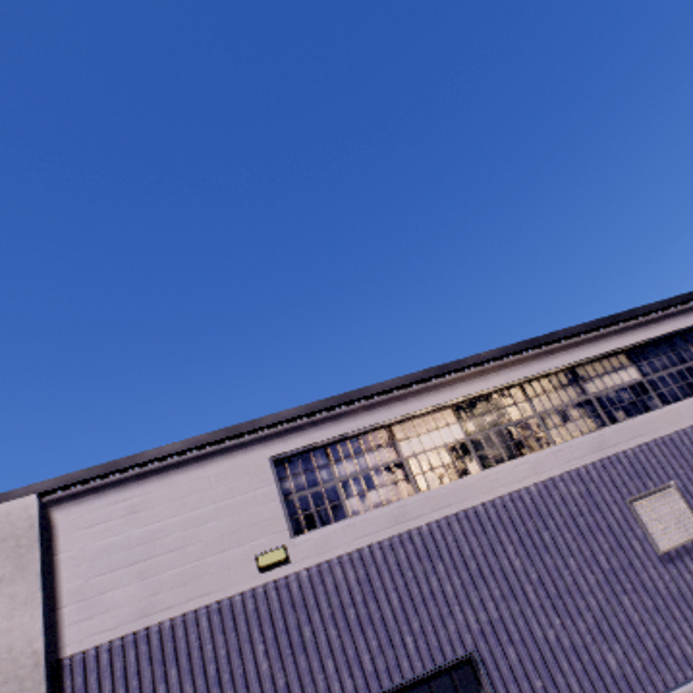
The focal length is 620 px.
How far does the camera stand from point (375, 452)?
10944mm

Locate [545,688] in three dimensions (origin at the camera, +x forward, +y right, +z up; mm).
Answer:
(8530, 2843, -4852)

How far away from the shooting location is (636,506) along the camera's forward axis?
999 centimetres

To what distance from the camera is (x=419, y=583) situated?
31.0 ft

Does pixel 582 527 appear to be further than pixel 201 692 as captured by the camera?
Yes

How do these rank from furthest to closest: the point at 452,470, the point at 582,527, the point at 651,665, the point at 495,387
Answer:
the point at 495,387 → the point at 452,470 → the point at 582,527 → the point at 651,665

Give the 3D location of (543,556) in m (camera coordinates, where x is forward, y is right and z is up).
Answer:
(9.59, 3.18, -3.38)

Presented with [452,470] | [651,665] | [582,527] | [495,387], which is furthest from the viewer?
[495,387]

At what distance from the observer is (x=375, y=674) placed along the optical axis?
8770 millimetres

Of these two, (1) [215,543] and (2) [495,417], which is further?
(2) [495,417]

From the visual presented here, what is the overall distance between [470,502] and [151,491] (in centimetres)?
520

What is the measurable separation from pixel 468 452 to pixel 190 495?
4.72m

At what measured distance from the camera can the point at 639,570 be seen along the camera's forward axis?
370 inches

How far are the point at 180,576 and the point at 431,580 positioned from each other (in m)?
3.77

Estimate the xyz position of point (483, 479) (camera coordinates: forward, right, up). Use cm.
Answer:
(1041, 239, -231)

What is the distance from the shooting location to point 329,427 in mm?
11104

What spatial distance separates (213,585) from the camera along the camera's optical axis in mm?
9601

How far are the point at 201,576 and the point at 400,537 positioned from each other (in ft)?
10.00

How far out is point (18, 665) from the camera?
8.94 meters

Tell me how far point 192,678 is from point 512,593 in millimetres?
4709

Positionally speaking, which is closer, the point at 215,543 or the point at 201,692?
the point at 201,692

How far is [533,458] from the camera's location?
10.6 m

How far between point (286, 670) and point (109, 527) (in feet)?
11.7
